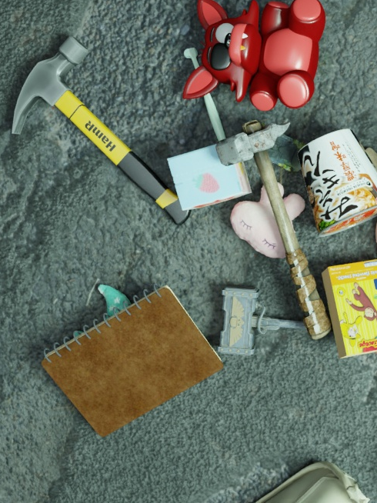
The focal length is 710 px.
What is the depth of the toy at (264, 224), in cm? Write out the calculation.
Edges: (295, 193), (269, 257)
Real size across the line of sight ≈ 10.2 cm
Size in the image = sqrt((295 - 269)^2 + (257 - 193)^2) = 69 px
Depth = focal length * real size / size in the image = 710 * 10.2 / 69 = 105.0 cm
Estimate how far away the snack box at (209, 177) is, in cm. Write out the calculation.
Edges: (174, 185), (243, 166)
Real size across the line of sight ≈ 10.4 cm
Size in the image = sqrt((243 - 174)^2 + (185 - 166)^2) = 72 px
Depth = focal length * real size / size in the image = 710 * 10.4 / 72 = 102.6 cm
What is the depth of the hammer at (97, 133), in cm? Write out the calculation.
Edges: (67, 38), (182, 223)
Real size across the line of sight ≈ 33.0 cm
Size in the image = sqrt((182 - 67)^2 + (223 - 38)^2) = 218 px
Depth = focal length * real size / size in the image = 710 * 33.0 / 218 = 107.5 cm
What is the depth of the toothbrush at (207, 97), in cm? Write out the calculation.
Edges: (188, 47), (220, 140)
Real size across the line of sight ≈ 14.7 cm
Size in the image = sqrt((220 - 188)^2 + (140 - 47)^2) = 98 px
Depth = focal length * real size / size in the image = 710 * 14.7 / 98 = 106.5 cm
